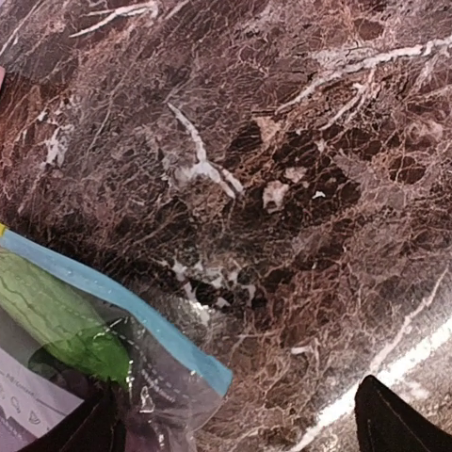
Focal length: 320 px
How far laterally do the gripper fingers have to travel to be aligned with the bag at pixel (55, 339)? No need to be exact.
10 centimetres to the left.

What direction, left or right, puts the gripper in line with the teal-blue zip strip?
Left.

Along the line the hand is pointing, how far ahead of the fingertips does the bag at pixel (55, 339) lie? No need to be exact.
5 centimetres.

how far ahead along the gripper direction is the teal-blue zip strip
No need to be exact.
8 centimetres.

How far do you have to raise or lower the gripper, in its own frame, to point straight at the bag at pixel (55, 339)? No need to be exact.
3 centimetres down.

